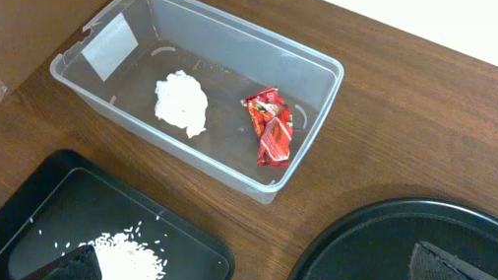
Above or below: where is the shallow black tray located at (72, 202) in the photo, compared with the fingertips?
In the photo, the shallow black tray located at (72, 202) is above the fingertips.

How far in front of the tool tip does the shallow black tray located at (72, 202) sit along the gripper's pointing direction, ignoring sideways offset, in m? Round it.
Moving straight along its axis, the tool tip reaches the level of the shallow black tray located at (72, 202) after 0.26 m.

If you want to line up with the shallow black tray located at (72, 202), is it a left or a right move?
To reach the shallow black tray located at (72, 202), the hand has to go left.

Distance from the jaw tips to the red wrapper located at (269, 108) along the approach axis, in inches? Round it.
Ignoring sideways offset, the red wrapper located at (269, 108) is ahead of the fingertips along the tool axis by 13 in.

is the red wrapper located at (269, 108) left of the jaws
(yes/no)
no

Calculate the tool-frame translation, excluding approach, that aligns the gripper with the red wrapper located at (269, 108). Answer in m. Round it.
The in-plane displacement from the gripper axis to the red wrapper located at (269, 108) amounts to 0.01 m to the right and 0.07 m down.

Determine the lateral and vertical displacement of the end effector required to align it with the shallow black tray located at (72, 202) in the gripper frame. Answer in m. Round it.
The in-plane displacement from the gripper axis to the shallow black tray located at (72, 202) amounts to 0.23 m to the left and 0.17 m down.

